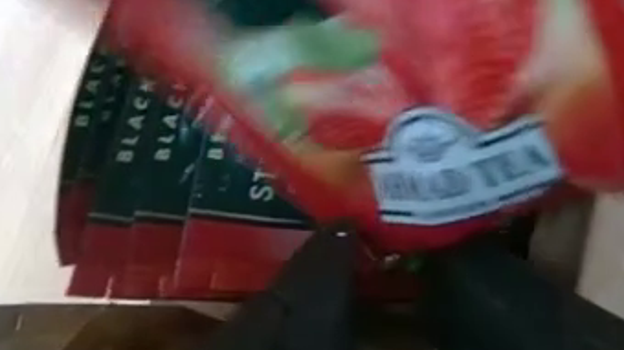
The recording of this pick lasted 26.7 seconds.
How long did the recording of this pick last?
The recording lasted 26.7 seconds.
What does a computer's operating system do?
It manages the computer's hardware and lets other programs run on it.
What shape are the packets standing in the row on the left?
Flat and rectangular
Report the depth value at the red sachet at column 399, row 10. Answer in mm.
It's roughly 80 millimetres from the lens.
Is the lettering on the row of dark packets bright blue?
No, the lettering on those packets is pale, close to white.
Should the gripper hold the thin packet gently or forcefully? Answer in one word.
Gently
